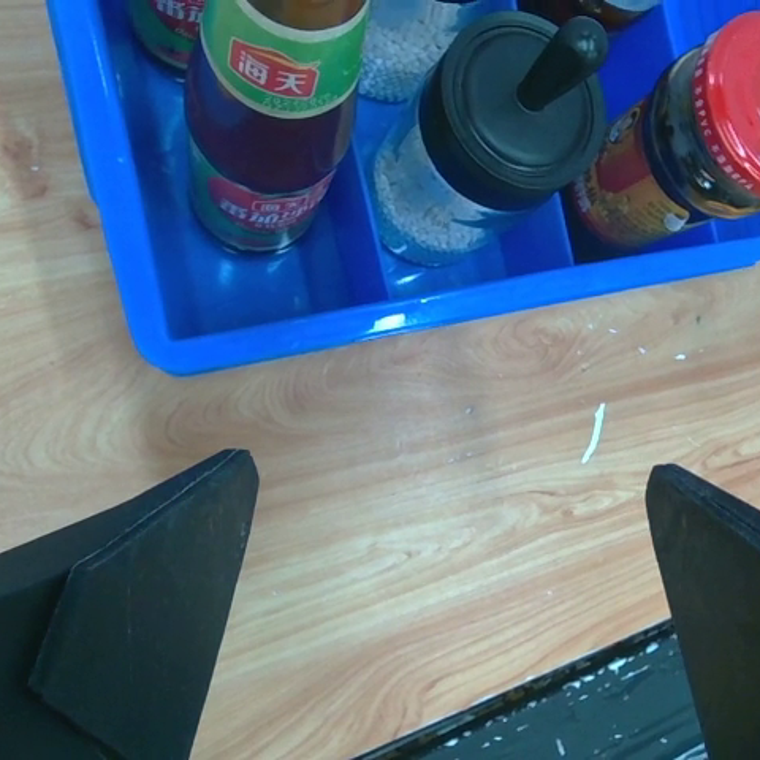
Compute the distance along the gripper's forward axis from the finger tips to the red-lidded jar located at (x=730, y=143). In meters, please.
It's 0.126 meters.
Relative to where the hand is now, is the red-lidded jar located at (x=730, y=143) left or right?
From what I can see, right.
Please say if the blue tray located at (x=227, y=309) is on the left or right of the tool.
Looks like left.
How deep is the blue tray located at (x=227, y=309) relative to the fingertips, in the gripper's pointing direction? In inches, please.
Approx. 5.2 inches.
